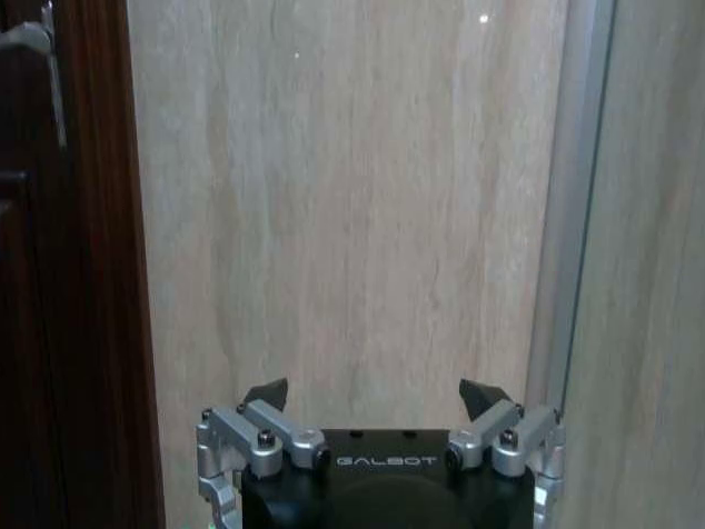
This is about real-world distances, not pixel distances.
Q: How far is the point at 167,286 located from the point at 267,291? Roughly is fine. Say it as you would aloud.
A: eleven centimetres
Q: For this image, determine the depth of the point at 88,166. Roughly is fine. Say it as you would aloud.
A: thirty-eight centimetres
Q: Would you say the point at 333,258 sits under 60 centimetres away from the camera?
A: yes
